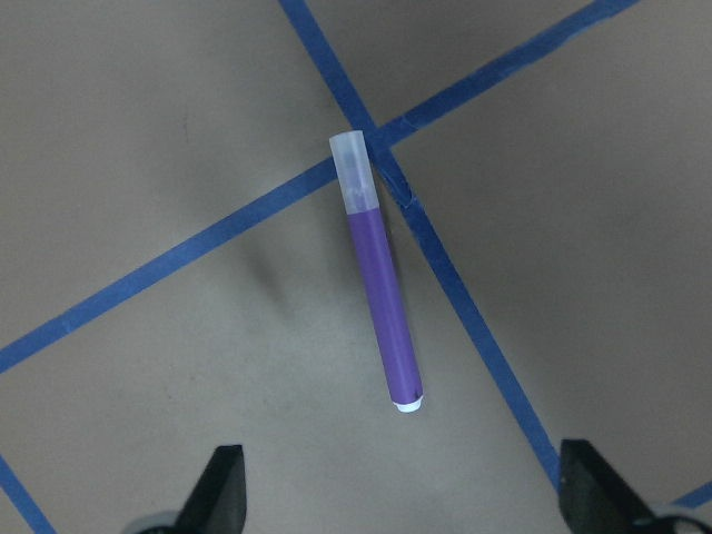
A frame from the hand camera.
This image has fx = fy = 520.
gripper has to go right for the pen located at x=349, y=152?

no

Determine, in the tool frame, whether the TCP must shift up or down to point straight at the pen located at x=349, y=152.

up

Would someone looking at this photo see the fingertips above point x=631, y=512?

yes

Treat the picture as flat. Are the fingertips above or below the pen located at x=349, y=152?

below

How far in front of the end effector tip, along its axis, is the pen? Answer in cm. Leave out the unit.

8

